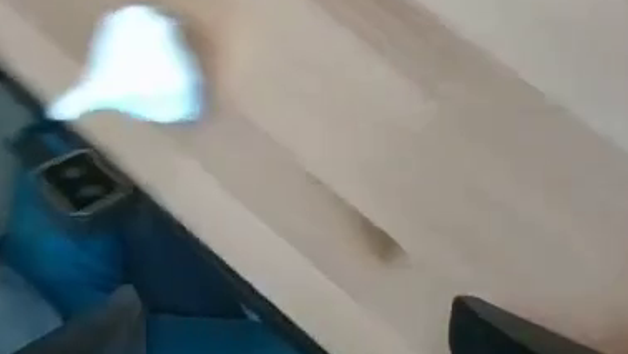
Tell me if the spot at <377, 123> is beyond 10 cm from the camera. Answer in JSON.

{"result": true}

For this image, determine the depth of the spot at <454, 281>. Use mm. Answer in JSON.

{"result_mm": 262}

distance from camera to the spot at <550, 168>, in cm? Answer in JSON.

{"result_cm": 22.4}

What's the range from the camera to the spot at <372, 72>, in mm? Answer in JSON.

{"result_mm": 242}

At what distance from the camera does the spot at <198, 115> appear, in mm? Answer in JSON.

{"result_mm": 295}

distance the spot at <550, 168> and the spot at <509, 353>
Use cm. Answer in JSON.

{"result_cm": 15.2}

